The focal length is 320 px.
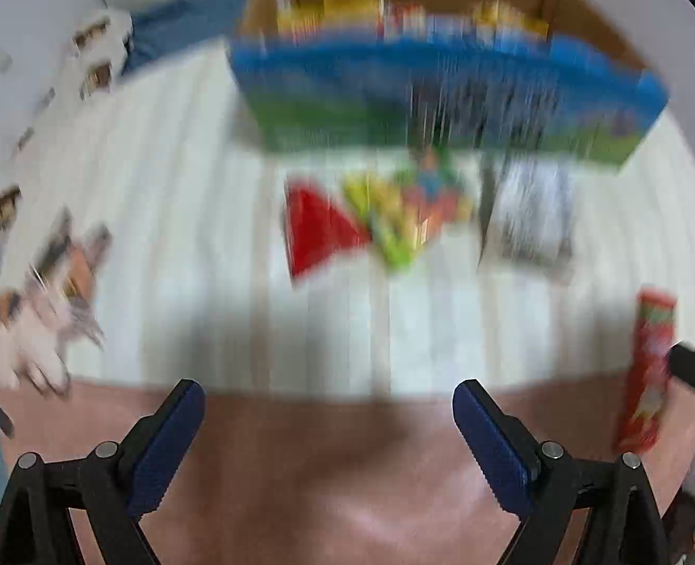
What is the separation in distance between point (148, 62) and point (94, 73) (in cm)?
20.7

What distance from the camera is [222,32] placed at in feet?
2.59

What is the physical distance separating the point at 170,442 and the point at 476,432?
93 mm

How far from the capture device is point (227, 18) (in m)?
0.82

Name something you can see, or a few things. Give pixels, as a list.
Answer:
- box (451, 96)
- white mat (199, 227)

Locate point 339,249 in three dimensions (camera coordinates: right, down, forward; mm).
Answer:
(-5, -22, 214)

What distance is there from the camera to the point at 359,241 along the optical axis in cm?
21.5

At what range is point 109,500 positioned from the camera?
41 mm

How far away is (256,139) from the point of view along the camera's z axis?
0.24m

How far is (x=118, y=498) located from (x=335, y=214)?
0.20 metres

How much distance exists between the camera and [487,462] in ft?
0.26

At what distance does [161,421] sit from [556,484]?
0.10 metres

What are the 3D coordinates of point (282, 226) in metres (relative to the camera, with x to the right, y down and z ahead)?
(-0.046, -0.040, 0.223)

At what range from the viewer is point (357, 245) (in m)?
0.21

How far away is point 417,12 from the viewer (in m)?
0.23
